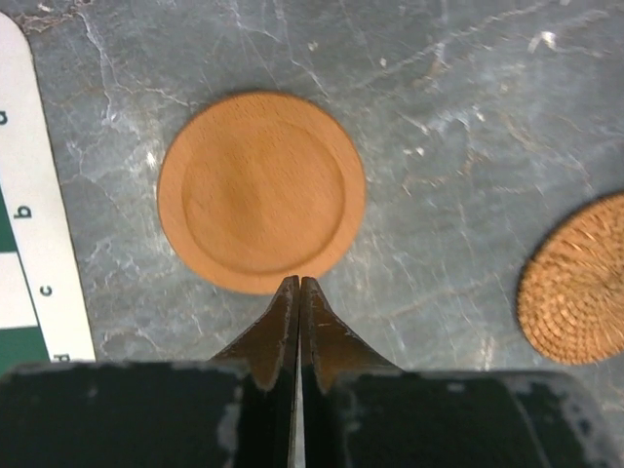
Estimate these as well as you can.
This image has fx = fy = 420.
**Question:** need distance the spot at pixel (x=401, y=142) to the spot at pixel (x=146, y=25)
I need it in cm.
**Answer:** 11.3 cm

**Question:** Quick check: how far is the spot at pixel (x=304, y=45) from the spot at pixel (x=566, y=148), in cm?
**Answer:** 13.7 cm

**Question:** Depth estimate for the spot at pixel (x=566, y=148), please. I need it in cm.
**Answer:** 20.6 cm

**Question:** Distance, the spot at pixel (x=280, y=219) to the spot at pixel (x=423, y=197), in cm?
**Answer:** 7.0 cm

